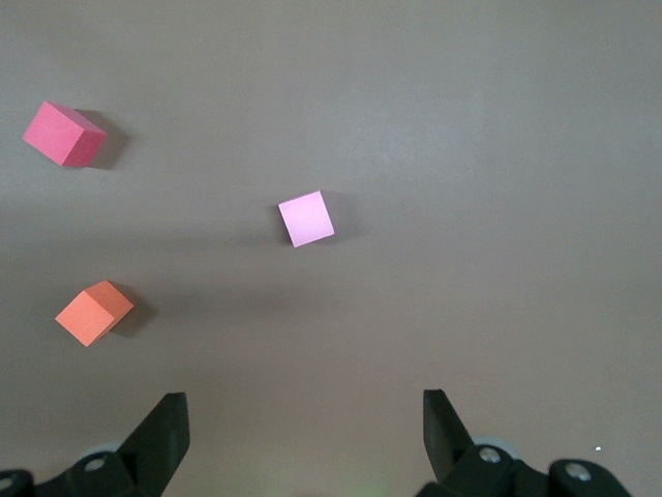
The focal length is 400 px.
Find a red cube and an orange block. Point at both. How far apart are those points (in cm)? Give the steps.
Red cube: at (65, 134), depth ~ 50.9 cm
Orange block: at (94, 312), depth ~ 56.6 cm
Gap across the image ~ 23.7 cm
Depth gap = 56.6 - 50.9 = 5.7 cm
Straight-line distance = sqrt(gap across the image**2 + depth gap**2) = sqrt(23.7**2 + 5.7**2) = 24.4 cm
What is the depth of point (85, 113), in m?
0.570
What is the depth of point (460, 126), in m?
0.579
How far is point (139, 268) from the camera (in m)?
0.614
